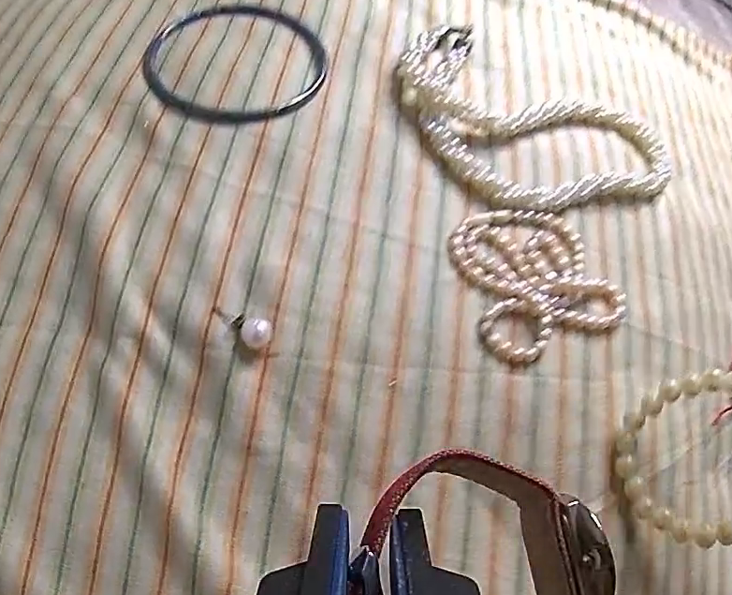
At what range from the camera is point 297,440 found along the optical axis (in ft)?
0.498

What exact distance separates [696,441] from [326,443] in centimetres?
13.4

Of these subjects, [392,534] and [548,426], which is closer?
[392,534]

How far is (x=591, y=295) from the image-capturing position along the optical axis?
19.5 centimetres

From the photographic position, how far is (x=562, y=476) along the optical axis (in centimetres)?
16.3

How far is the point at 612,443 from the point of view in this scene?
0.172 meters

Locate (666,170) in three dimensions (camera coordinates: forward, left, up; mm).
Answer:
(231, -133, 61)

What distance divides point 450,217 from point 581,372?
0.222 ft

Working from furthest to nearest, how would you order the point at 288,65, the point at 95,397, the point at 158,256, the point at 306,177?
the point at 288,65
the point at 306,177
the point at 158,256
the point at 95,397

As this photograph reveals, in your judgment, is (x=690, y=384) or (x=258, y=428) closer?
(x=258, y=428)

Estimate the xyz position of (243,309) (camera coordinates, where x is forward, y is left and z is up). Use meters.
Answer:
(0.163, 0.035, -0.003)

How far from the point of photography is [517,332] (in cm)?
18.1

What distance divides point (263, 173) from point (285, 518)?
0.108m

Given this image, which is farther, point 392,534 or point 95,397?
point 95,397

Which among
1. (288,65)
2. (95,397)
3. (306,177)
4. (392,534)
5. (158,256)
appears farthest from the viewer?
(288,65)

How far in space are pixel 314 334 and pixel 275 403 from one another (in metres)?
0.023

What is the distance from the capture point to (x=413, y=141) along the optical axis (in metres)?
0.207

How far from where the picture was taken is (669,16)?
0.327 metres

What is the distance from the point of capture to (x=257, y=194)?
0.593 feet

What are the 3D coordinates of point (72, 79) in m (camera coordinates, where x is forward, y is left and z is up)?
(0.185, 0.107, 0.085)

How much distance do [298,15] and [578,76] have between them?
13.2 centimetres

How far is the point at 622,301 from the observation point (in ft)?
0.634

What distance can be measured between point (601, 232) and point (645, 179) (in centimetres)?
3.9
